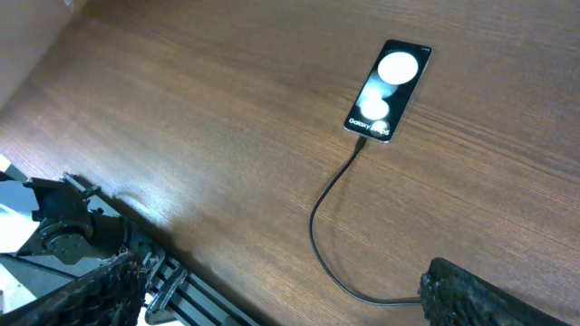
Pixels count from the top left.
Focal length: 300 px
Q: How far left or right should I steer the arm to line up with the phone near column 379, row 105?
A: Right: 0.13 m
Q: How far forward along the approach axis does the phone near column 379, row 105 sit relative to the gripper's fingertips?
A: 0.35 m
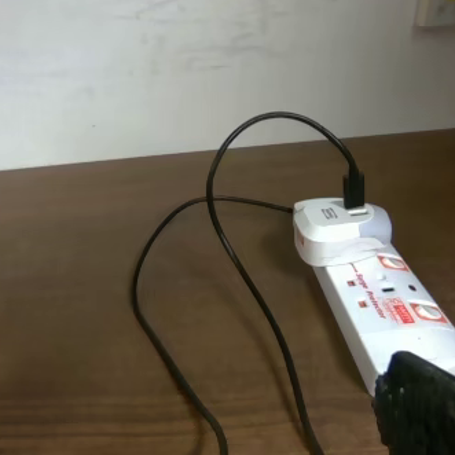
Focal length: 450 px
Q: How far left or right should I steer the arm to line up with the white adapter near column 392, row 319?
A: Right: 0.14 m
Q: How far forward along the approach axis does the white adapter near column 392, row 319 sit relative to the gripper's fingertips?
A: 0.16 m
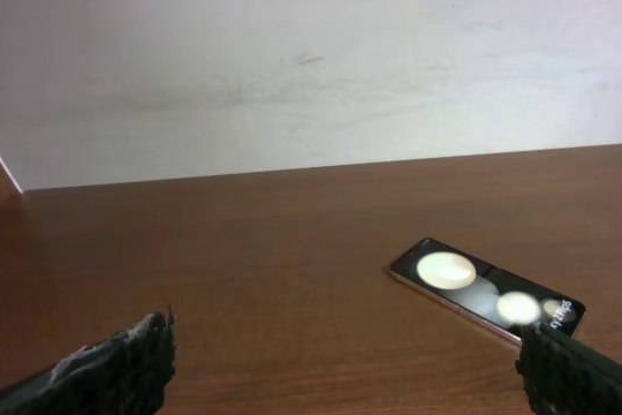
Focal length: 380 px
Q: How far left or right should I steer the arm to line up with the phone near column 480, row 289?
A: Right: 0.12 m
Q: How far forward along the approach axis does the phone near column 480, row 289 sit relative to the gripper's fingertips?
A: 0.20 m
